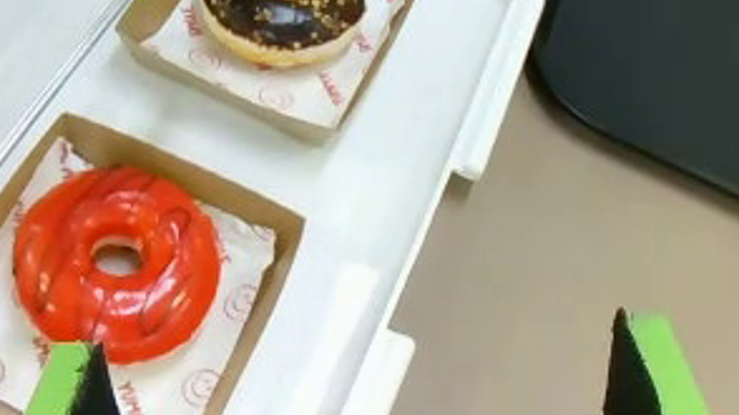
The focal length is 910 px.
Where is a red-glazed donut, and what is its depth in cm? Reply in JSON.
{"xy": [144, 313], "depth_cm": 38.5}
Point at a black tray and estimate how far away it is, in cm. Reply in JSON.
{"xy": [707, 36], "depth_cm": 58.8}
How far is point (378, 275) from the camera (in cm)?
44.3
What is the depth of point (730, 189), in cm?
50.8
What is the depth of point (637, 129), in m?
0.529
